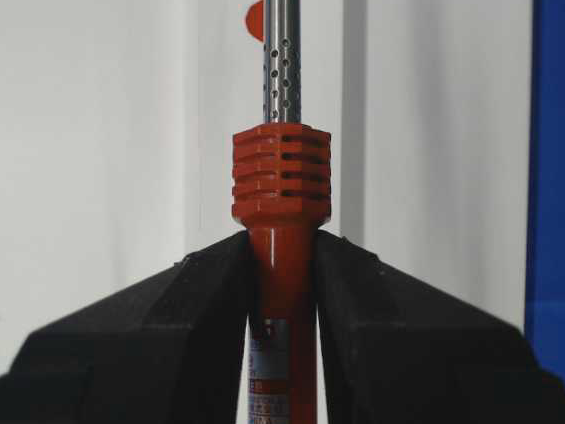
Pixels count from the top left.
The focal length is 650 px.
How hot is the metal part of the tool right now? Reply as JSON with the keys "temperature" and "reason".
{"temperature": null, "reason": "A photo can't show how hot the metal is."}

At what distance from the camera does the soldering iron at (281,182) appear?
146 millimetres, roughly.

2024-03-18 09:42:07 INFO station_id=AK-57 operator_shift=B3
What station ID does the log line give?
AK-57

I'd like to know which is nearer the camera: the spot at pixel (532,259) or the spot at pixel (259,378).
Going with the spot at pixel (259,378).

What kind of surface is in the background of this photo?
The background is a plain, pale white or grey surface with a blue area along the right side.

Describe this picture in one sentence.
Two dark gripper fingers hold a red-handled tool with a ridged collar and a perforated metal shaft, which looks like a soldering iron.

